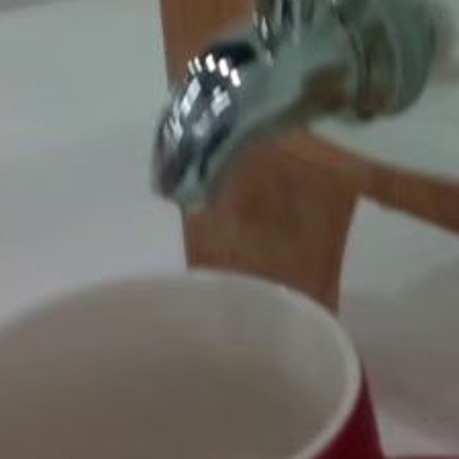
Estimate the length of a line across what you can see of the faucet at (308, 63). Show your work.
Actual size ≈ 4.2 cm
Opposite edges: (230, 28), (405, 108)
Size in pixels = √((405 − 230)² + (108 − 28)²) = 192 px
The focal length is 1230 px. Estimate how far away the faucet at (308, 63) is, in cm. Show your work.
Depth = focal length × actual size / size in pixels = 1230 × 4.2 / 192 = 26.9 cm
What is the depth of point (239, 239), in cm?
36.2
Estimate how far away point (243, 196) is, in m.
0.355
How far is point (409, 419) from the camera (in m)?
0.368
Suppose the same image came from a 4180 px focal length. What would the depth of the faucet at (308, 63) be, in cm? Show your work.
Depth = focal length × actual size / size in pixels = 4180 × 4.2 / 192 = 91.4 cm
